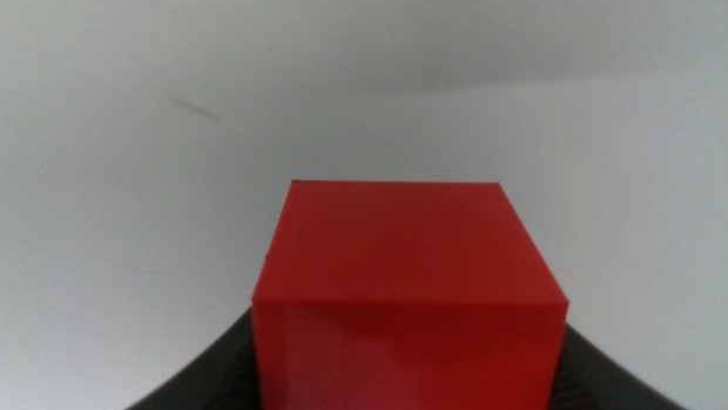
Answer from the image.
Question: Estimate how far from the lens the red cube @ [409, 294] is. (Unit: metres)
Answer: 0.083 metres.

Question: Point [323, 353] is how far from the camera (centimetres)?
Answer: 8.5 centimetres.

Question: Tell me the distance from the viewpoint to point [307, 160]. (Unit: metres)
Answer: 0.193 metres.

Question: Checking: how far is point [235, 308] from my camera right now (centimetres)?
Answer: 21.0 centimetres.

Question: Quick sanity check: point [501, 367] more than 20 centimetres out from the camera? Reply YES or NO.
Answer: NO.

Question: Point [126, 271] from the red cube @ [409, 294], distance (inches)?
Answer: 6.0 inches.

